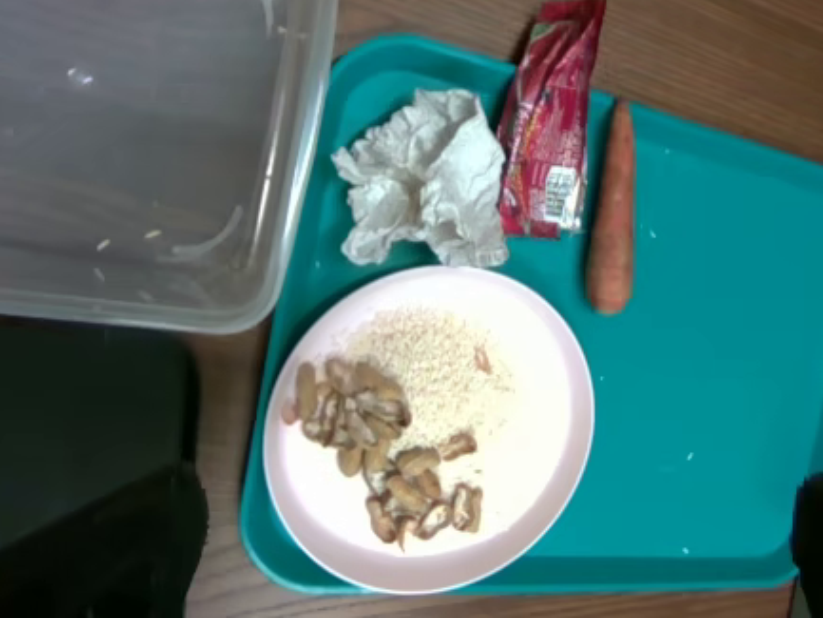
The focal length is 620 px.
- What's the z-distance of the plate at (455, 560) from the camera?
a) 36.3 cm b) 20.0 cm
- a) 36.3 cm
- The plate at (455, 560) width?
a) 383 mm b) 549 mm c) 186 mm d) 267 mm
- c) 186 mm
